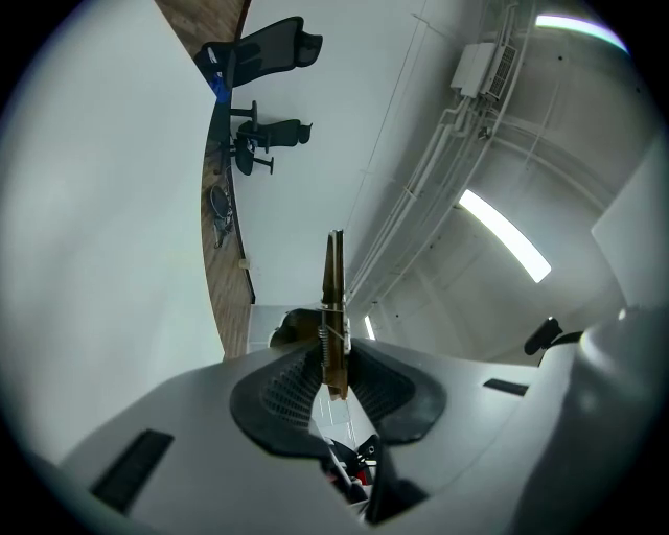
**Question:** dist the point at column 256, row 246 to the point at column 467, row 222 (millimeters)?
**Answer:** 3839 mm.

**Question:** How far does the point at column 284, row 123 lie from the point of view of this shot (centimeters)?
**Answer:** 136.2 cm.

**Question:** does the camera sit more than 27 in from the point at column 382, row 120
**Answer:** Yep.

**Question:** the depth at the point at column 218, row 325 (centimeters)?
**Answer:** 191.7 cm.

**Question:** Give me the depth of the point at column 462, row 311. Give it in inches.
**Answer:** 83.4 in.

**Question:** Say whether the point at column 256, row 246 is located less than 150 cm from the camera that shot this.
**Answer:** Nope.

